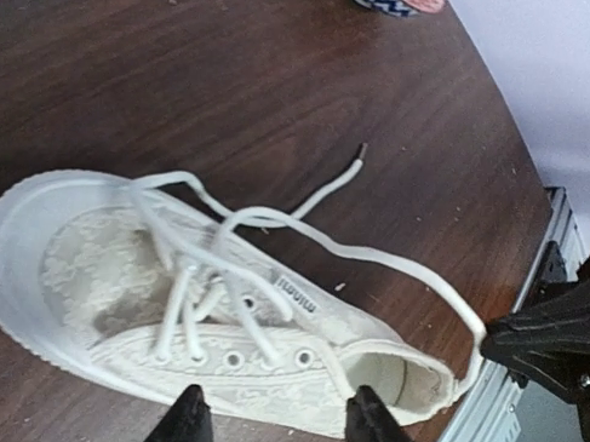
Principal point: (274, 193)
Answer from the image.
**Tell me where the shoe is, measured from the fingertips: x, y, z in millimeters, camera axes x right, y down, z forward.**
(-64, -15, 67)

